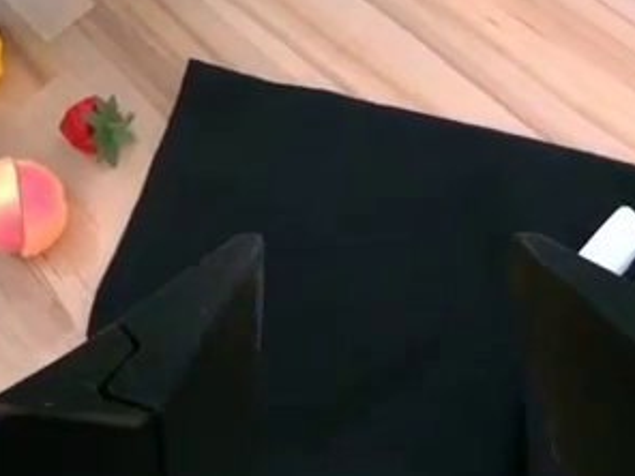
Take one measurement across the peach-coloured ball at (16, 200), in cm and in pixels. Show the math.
Actual span ≈ 5.0 cm
Opposite edges: (16, 159), (16, 254)
Span in pixels = 254 − 159 = 95 px
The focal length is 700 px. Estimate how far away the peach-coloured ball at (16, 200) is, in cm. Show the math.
Distance = focal length × actual span ÷ span in pixels = 700 × 5.0 ÷ 95 = 36.8 cm
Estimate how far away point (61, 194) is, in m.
0.384
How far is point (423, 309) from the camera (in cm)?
35.8
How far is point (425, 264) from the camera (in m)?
0.369
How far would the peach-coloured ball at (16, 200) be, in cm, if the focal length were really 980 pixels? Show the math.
Distance = focal length × actual span ÷ span in pixels = 980 × 5.0 ÷ 95 = 51.6 cm
